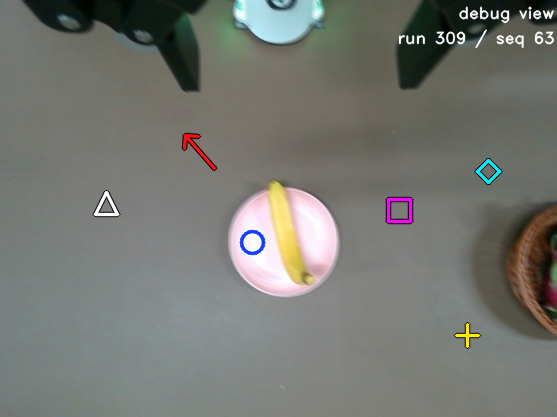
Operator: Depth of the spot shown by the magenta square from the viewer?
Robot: 64.5 cm
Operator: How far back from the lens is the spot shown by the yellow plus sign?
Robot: 60.5 cm
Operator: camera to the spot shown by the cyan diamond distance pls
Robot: 66.3 cm
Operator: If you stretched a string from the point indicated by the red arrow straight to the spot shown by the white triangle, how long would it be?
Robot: 19.9 cm
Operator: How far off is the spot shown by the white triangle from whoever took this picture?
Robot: 63.5 cm
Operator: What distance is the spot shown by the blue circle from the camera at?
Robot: 62.0 cm
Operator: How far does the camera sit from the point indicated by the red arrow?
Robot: 66.4 cm
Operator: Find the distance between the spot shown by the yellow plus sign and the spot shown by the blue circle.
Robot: 42.5 cm
